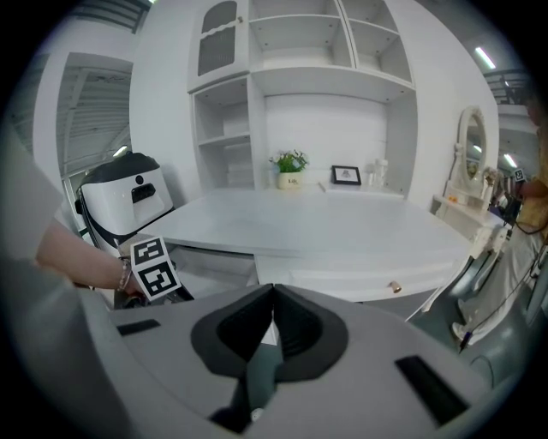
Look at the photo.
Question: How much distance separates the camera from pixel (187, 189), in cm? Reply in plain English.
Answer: Pixel (187, 189) is at a depth of 87.3cm.

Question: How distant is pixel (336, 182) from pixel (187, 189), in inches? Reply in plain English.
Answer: In the real scene, pixel (187, 189) and pixel (336, 182) are separated by 40.6in, point to point.

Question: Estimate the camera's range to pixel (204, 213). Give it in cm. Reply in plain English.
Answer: The z-distance from the camera to pixel (204, 213) is 36.8cm.

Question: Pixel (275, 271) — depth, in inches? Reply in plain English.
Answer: The z-distance from the camera to pixel (275, 271) is 9.3in.

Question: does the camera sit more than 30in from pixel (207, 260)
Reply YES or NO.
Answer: NO.

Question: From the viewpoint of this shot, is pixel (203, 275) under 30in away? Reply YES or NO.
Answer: YES.

